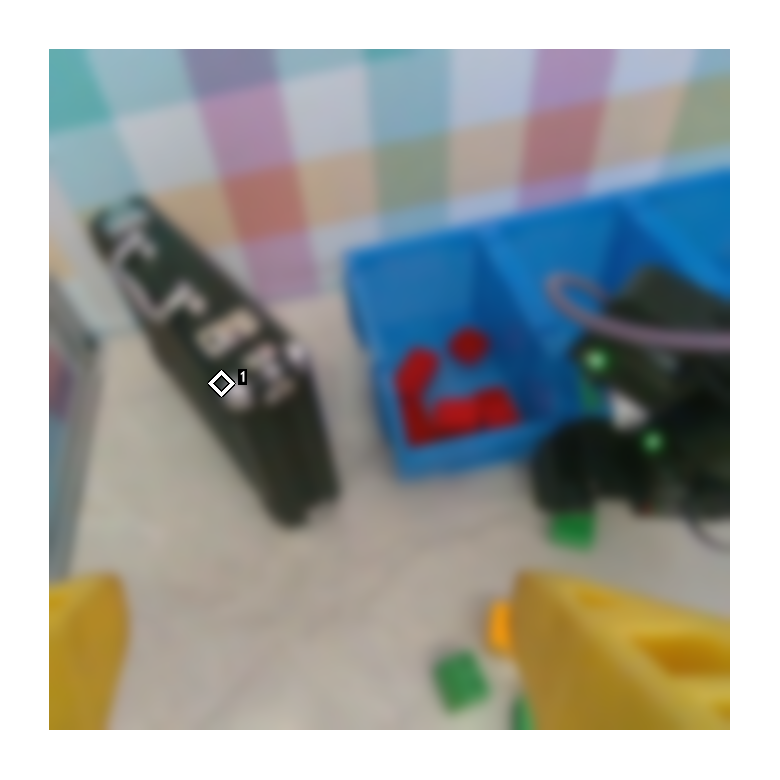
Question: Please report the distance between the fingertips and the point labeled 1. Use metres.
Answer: 0.282 m

